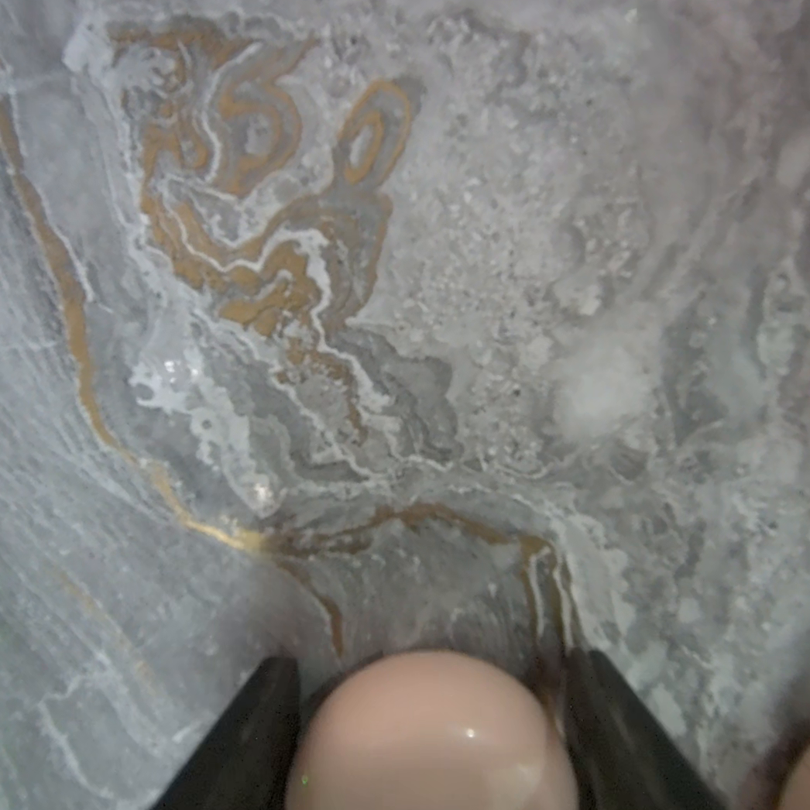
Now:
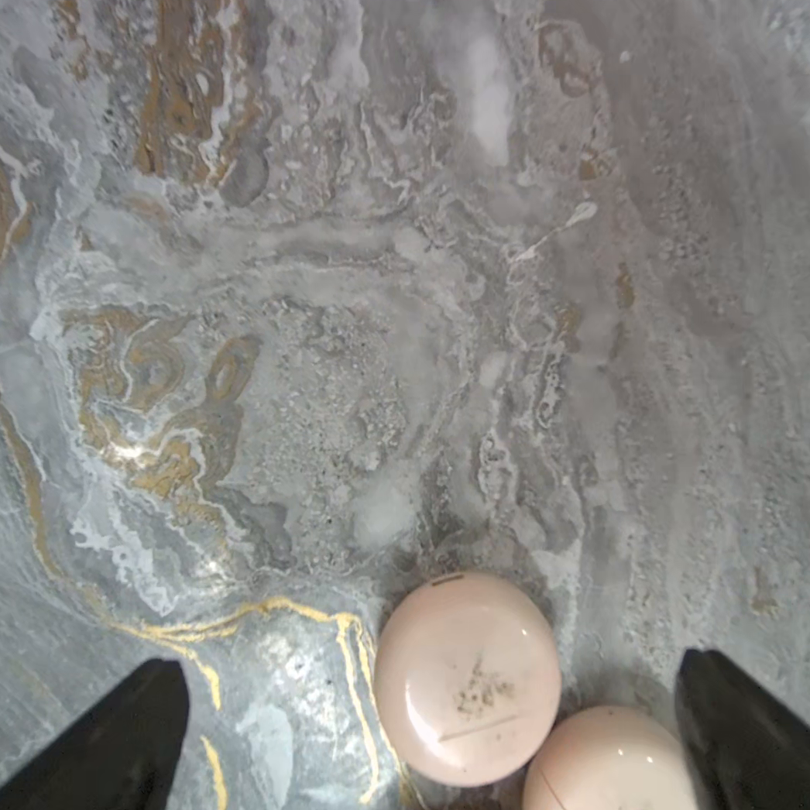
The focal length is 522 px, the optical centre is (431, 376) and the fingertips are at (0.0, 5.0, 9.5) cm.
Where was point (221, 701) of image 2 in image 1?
[344, 647]
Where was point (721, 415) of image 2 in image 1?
out of view
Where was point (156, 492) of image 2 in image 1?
[254, 330]
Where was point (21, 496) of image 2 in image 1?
[57, 323]
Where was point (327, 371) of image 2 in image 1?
[528, 146]
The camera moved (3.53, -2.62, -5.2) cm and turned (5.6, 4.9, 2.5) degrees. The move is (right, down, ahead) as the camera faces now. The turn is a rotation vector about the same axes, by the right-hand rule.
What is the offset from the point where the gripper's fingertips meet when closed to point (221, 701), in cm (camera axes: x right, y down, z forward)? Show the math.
Match in image 1: (344, 647)
Lens distortion: small
Without the rotation = (344, 647) rotated by (-5.6, -4.9, -2.5) degrees = (305, 726)
Parallax in x = 305 − 221 = 84 px
Pixels from centre = 305 − 431 = -126 px
Depth = (focal length × move right − pixels from centre × move ahead) / parallax = (522 × 3.53 − (-126) × (-5.2)) / 84 = (1842.66 − 655.2) / 84 = 1187.46 / 84 = 14.1 cm
Right of the camera ≈ -5.7 cm
Down from the camera ≈ 8.3 cm
From the fingertips = (right, down, depth) − fingertips = (-5.7, 8.3, 14.1) − (0.0, 5.0, 9.5) = (-5.7, 3.3, 4.6) cm
Between the fingers? no
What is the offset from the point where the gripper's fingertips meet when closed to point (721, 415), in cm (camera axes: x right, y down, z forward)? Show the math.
Match in image 1: out of view, so can't triangulate
Estimated depth ≈ 15.6 cm
Right of the camera = (x − centre x) × depth / focal length = (721 − 431) × 15.6 / 522 = 8.7 cm
Down from the camera = (y − centre y) × depth / focal length = (415 − 376) × 15.6 / 522 = 1.2 cm
From the fingertips = (right, down, depth) − fingertips = (8.7, 1.2, 15.6) − (0.0, 5.0, 9.5) = (8.7, -3.8, 6.1) cm
Between the fingers? no
